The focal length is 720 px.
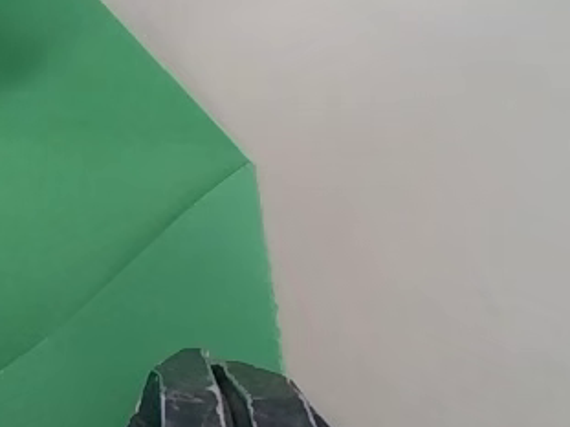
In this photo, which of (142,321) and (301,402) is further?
(142,321)

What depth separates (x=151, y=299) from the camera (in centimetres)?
11.4

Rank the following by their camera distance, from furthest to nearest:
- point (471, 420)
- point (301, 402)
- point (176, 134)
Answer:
point (176, 134) > point (471, 420) > point (301, 402)

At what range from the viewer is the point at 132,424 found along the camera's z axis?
7.1cm

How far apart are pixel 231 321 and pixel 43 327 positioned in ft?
0.10

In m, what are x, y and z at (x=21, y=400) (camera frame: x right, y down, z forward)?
(-0.039, 0.027, 0.100)

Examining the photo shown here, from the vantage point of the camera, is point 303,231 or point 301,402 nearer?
point 301,402

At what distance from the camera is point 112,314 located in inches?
4.39

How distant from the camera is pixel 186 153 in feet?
0.45

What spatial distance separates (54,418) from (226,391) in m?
0.03

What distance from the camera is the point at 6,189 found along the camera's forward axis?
127mm

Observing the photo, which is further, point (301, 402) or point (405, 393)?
point (405, 393)

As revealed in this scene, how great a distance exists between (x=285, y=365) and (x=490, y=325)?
34mm

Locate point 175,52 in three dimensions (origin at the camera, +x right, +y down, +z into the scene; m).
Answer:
(-0.024, -0.034, 0.155)

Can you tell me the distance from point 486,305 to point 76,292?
67mm

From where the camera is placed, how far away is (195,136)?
0.14 m

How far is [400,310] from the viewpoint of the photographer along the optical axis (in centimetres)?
12.1

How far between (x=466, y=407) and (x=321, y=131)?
60 mm

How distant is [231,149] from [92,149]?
26 mm

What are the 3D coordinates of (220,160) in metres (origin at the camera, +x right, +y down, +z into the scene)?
(-0.012, -0.010, 0.137)

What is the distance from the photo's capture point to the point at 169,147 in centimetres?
13.8

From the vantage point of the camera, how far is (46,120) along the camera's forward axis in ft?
0.46

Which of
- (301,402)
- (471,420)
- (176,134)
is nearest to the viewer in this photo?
(301,402)
